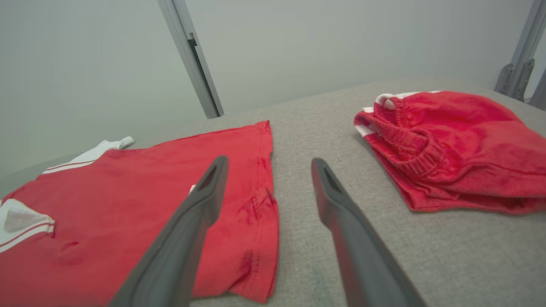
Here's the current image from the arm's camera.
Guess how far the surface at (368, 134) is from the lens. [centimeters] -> Around 24 centimeters.
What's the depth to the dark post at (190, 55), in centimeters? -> Roughly 62 centimeters from the viewpoint.
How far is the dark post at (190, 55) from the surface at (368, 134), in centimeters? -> Approximately 58 centimeters.
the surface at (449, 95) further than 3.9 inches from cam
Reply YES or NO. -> YES
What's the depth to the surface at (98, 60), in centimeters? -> Close to 59 centimeters.
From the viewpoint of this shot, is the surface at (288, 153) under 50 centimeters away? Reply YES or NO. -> YES
